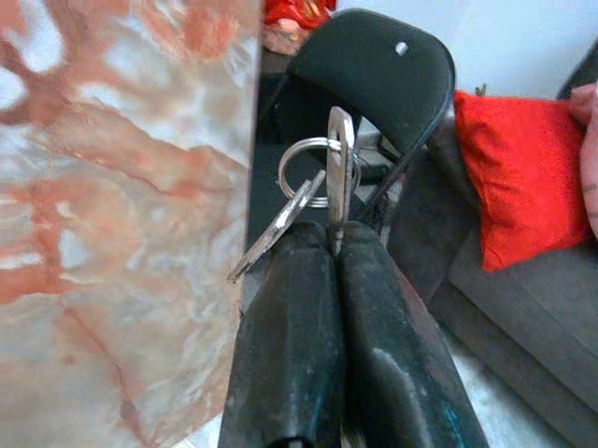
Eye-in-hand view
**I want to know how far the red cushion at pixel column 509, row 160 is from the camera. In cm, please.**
About 69.6 centimeters

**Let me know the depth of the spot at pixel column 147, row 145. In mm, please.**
About 266 millimeters

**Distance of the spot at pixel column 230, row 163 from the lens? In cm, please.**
About 32.7 centimeters

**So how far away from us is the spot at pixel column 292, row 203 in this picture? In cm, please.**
About 8.8 centimeters

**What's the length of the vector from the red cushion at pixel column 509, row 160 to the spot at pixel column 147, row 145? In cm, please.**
About 66.8 centimeters

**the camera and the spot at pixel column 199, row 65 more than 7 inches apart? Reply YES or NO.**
YES

